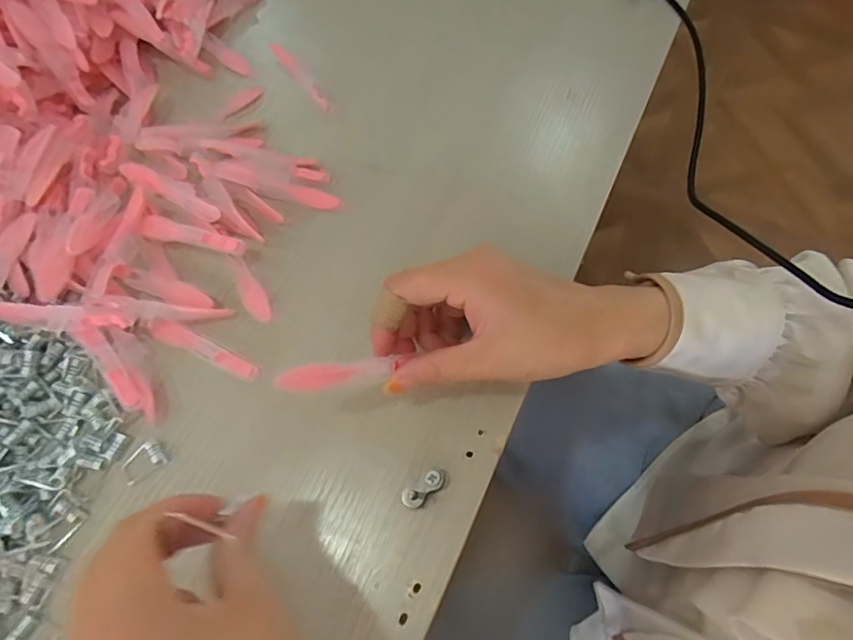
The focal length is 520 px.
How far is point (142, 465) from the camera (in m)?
0.28
